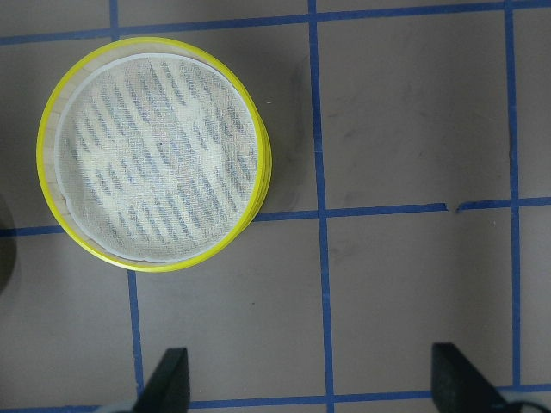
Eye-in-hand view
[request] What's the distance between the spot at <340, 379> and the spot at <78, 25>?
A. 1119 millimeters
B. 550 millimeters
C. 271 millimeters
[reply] B
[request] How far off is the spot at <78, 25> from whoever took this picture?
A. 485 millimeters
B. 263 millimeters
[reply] A
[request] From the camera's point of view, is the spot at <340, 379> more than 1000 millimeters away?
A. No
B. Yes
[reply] A
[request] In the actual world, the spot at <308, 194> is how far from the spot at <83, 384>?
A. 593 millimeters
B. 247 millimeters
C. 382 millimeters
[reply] C
